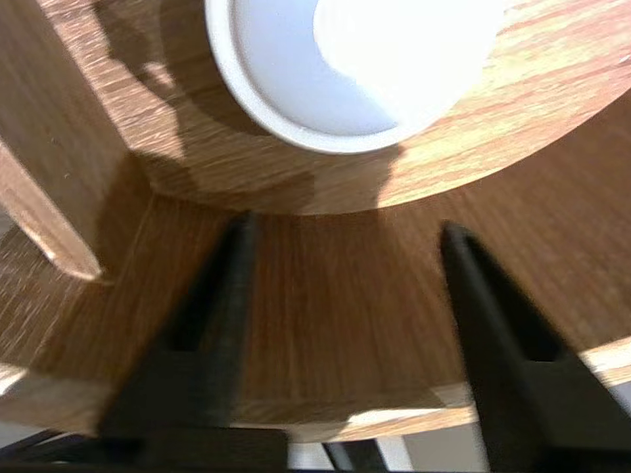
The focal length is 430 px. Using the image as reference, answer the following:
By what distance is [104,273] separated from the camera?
0.142 meters

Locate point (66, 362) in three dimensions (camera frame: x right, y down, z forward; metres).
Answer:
(-0.068, 0.035, 0.116)

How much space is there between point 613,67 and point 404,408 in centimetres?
17.1

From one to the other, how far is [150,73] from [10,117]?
2.43 inches

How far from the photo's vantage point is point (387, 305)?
0.162 m

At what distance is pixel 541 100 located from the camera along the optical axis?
190mm

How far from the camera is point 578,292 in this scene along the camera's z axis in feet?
0.477

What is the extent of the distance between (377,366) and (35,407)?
0.099 m

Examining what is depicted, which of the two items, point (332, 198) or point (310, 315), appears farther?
point (332, 198)

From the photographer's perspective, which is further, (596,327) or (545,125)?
(545,125)

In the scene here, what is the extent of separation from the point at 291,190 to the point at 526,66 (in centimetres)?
11.5

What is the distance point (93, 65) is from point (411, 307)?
0.153 meters

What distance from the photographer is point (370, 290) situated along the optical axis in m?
0.170

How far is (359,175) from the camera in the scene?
203 millimetres

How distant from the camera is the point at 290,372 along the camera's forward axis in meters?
0.138

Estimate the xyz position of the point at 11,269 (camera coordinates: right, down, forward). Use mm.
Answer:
(-92, 10, 128)

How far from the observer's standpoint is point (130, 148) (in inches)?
7.25

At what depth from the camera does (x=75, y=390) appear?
113 millimetres

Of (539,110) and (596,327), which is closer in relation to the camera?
(596,327)

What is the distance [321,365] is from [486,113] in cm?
13.2

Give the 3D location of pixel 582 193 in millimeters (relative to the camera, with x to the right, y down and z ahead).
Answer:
(109, -18, 174)
